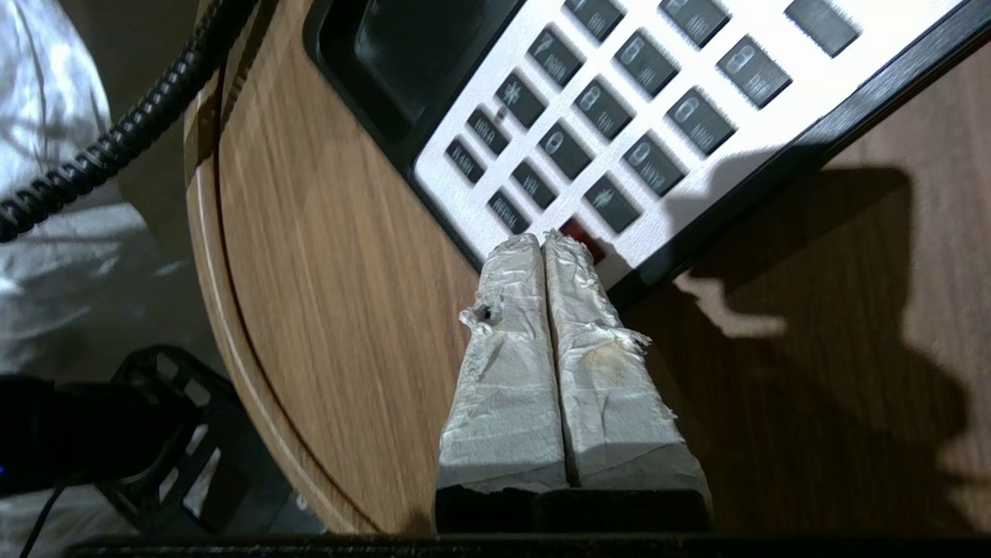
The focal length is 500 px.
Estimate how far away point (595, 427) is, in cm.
7.5
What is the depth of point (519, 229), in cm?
14.5
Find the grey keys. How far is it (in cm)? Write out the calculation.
Location: (604, 119)
Edges: (584, 90), (620, 129)
Size in the image = √((620 − 584)² + (129 − 90)²) = 53 px
Real size ≈ 1.4 cm
Distance from the camera = focal length × real size / size in the image = 500 × 1.4 / 53 = 13.2 cm
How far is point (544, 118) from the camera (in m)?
0.133
